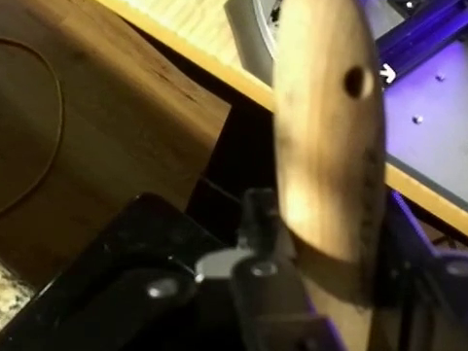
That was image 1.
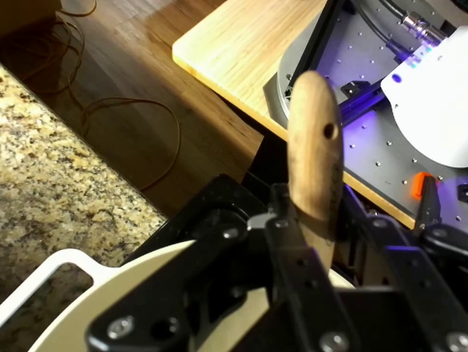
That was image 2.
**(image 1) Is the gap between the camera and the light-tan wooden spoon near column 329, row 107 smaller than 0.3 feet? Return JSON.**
{"result": false}

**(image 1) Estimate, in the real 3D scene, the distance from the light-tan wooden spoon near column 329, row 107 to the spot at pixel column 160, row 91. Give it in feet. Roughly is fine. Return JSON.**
{"result_ft": 4}

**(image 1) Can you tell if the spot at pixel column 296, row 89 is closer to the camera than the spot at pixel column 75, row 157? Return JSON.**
{"result": true}

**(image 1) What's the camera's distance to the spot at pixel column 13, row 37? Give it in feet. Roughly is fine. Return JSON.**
{"result_ft": 5}

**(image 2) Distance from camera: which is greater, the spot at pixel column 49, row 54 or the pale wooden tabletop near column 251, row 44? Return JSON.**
{"result": "spot at pixel column 49, row 54"}

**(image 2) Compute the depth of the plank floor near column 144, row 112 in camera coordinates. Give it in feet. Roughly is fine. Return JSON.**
{"result_ft": 5}

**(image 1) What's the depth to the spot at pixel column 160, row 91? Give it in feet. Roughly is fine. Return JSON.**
{"result_ft": 5}

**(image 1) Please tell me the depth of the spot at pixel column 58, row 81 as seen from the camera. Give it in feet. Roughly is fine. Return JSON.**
{"result_ft": 5}

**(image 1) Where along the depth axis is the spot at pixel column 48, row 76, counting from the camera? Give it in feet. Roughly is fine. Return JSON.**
{"result_ft": 5}

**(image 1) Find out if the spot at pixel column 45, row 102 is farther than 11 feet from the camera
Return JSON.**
{"result": false}

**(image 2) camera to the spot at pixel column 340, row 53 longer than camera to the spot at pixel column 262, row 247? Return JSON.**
{"result": true}

